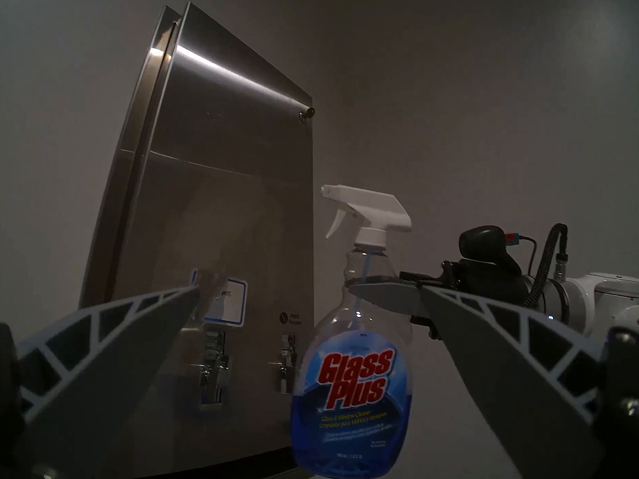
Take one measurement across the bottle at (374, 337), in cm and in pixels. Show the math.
Actual size ≈ 8.7 cm
Edge pixels: (316, 329), (410, 342)
Size in pixels = √((410 − 316)² + (342 − 329)²) = 95 px
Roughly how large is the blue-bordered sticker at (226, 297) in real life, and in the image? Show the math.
Actual size ≈ 5.6 cm
Edge pixels: (223, 324), (230, 277)
Size in pixels = √((230 − 223)² + (324 − 277)²) = 48 px
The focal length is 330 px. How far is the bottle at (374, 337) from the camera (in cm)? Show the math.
Depth = focal length × actual size / size in pixels = 330 × 8.7 / 95 = 30.2 cm
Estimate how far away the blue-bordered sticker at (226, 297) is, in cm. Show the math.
Depth = focal length × actual size / size in pixels = 330 × 5.6 / 48 = 38.5 cm
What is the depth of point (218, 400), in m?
0.36
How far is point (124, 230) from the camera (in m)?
0.33
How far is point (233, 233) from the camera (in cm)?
44.1
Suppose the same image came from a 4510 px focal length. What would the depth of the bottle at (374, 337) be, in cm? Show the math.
Depth = focal length × actual size / size in pixels = 4510 × 8.7 / 95 = 413.0 cm
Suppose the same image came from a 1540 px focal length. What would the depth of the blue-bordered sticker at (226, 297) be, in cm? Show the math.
Depth = focal length × actual size / size in pixels = 1540 × 5.6 / 48 = 179.7 cm
